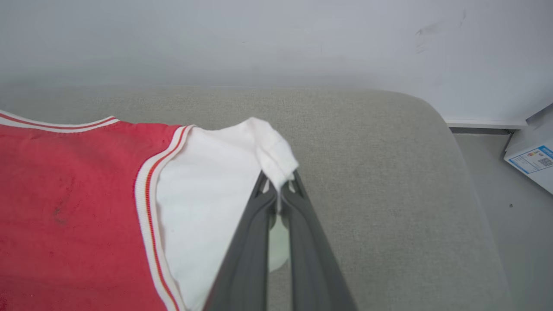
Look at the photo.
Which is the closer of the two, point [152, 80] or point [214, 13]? point [214, 13]
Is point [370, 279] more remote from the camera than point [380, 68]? no
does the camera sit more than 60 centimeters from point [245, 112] no
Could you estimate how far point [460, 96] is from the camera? 56.3 centimeters
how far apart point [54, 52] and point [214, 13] 38.4 centimeters
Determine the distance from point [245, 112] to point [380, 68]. 35.6 centimeters
